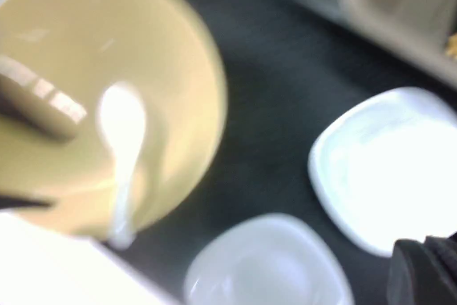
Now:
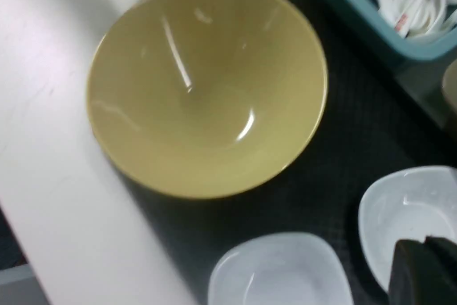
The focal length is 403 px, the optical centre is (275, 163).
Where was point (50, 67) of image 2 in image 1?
out of view
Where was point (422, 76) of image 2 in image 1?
out of view
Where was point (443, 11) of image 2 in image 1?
out of view
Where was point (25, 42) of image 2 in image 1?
out of view
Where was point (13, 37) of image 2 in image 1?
out of view
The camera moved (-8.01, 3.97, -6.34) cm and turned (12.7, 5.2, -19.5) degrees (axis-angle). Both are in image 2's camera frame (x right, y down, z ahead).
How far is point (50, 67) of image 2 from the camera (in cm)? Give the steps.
Same point in image 1: out of view, so can't triangulate
Depth ≈ 46.6 cm
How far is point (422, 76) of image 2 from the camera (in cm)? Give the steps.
Same point in image 1: out of view, so can't triangulate
Depth ≈ 46.1 cm
